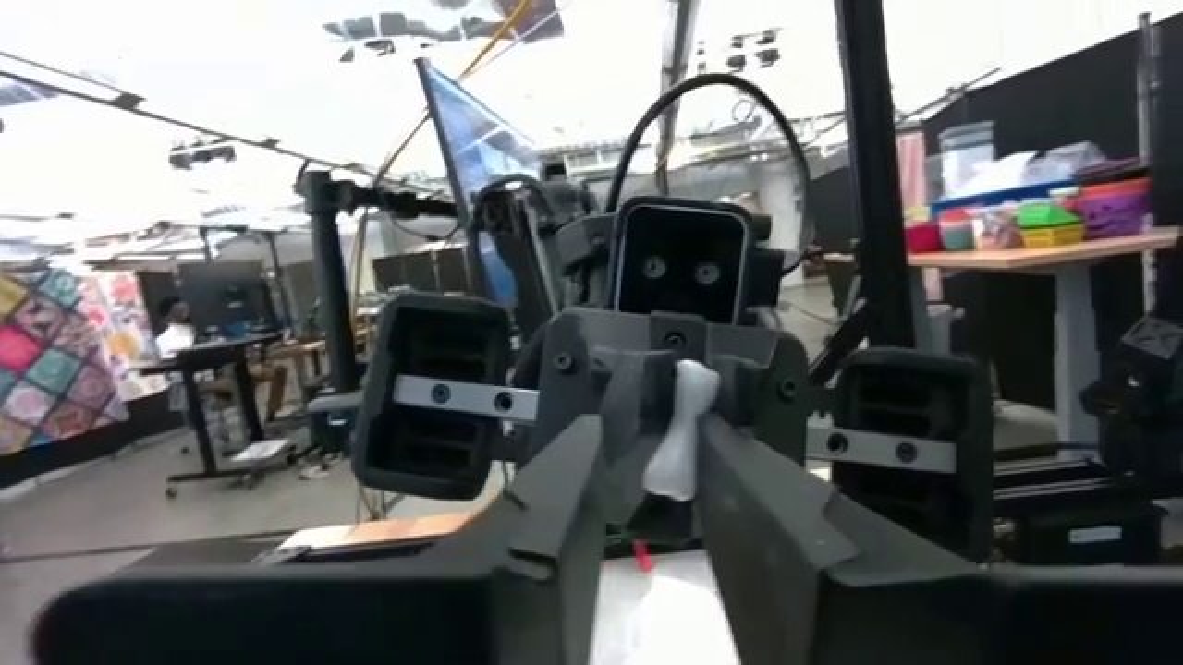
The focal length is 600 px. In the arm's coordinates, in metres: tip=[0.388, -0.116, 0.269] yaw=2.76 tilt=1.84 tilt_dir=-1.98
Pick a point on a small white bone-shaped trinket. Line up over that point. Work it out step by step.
Small white bone-shaped trinket: pixel (682, 429)
Going straight down, the gripper lands at: (652, 442)
Error right in the picture ≈ 0.007 m
Error up in the picture ≈ -0.001 m
Picture right, in the arm's axes = (cos(yaw), sin(yaw)) = (cos(2.76), sin(2.76)) = (-0.928, 0.372)
Picture up, in the arm's axes = (-sin(yaw), cos(yaw)) = (-0.372, -0.928)
Move = error right * picture right + error up * picture up = 0.007 * (-0.928, 0.372) + (-0.001) * (-0.372, -0.928) = (-0.006, 0.004) m
Goal = tip + move = (0.388, -0.116) + (-0.006, 0.004) = (0.382, -0.112) m
Distance to move = sqrt((-0.006)^2 + 0.004^2) = 0.007 m
Lined up before the move (within 0.02 m)? 0.007 < 0.02, so yes
